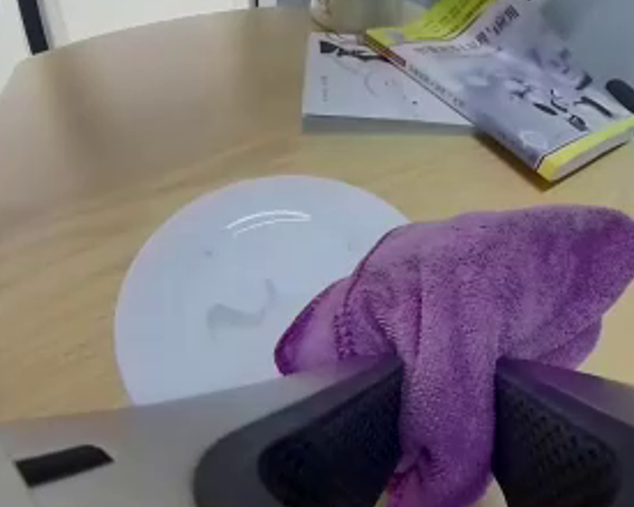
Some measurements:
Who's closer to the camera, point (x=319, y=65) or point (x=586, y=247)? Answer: Point (x=586, y=247).
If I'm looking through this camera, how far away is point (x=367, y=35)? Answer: 33.3 centimetres.
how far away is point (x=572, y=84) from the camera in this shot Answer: 27.4 centimetres.
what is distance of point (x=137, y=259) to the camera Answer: 19.0 centimetres.
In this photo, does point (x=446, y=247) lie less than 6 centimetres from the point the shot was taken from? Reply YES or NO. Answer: NO.
